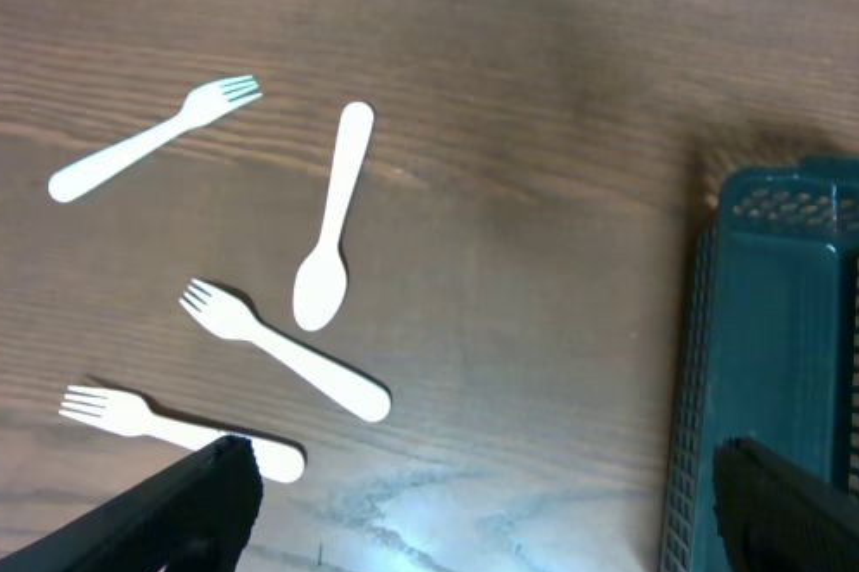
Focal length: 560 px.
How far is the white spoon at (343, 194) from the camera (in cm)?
39.2
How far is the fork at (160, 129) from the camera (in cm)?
39.2
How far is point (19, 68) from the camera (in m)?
0.41
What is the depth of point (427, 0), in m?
0.41
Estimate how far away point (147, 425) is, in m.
0.37
